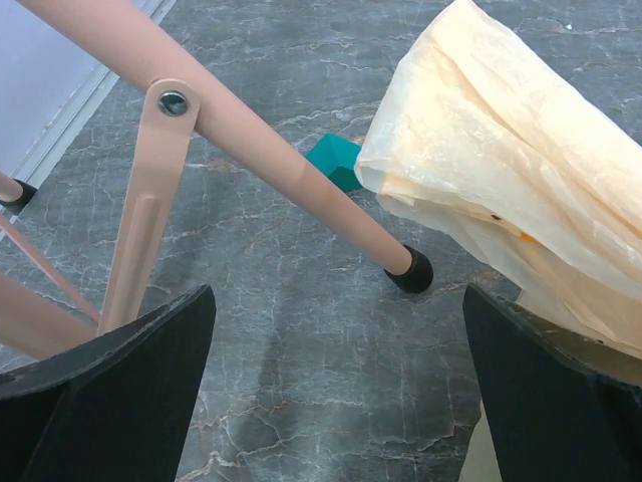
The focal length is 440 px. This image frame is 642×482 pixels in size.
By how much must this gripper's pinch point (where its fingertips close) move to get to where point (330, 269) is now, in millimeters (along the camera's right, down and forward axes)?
(-1, -4, 78)

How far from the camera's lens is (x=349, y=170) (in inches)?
9.46

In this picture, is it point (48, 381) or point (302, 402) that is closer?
point (48, 381)

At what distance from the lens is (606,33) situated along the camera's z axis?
296 mm

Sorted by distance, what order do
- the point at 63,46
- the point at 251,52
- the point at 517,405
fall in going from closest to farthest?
the point at 517,405
the point at 251,52
the point at 63,46

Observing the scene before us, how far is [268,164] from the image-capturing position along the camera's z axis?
0.398 feet

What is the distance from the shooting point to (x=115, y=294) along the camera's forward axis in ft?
0.445

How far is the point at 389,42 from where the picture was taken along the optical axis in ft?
1.018

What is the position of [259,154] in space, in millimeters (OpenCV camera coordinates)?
(-16, -23, 117)

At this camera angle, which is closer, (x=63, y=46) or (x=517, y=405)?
(x=517, y=405)

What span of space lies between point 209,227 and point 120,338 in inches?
5.95

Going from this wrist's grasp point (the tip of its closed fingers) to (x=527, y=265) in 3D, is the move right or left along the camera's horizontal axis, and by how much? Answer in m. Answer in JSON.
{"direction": "right", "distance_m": 0.053}

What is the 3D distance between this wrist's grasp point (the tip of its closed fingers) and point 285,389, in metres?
0.074

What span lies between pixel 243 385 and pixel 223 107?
0.140m

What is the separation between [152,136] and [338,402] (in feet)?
0.468

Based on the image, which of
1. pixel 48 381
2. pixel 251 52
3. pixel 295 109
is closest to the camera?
pixel 48 381

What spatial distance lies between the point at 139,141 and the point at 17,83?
0.982ft

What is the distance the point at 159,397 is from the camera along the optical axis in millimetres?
107

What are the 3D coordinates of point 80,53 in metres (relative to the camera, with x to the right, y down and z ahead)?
(-0.190, -0.149, 0.354)

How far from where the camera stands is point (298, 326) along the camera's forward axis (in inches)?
8.42

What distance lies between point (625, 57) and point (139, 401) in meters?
0.349

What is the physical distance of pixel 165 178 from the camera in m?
0.108

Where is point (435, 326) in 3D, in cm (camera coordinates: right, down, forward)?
(5.6, 4.1, 20.7)

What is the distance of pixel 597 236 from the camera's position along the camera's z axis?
99 millimetres

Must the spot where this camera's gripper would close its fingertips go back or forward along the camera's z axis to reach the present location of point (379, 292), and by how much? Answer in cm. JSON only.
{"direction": "forward", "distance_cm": 6.9}

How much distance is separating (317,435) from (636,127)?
0.844ft

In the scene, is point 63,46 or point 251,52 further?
point 63,46
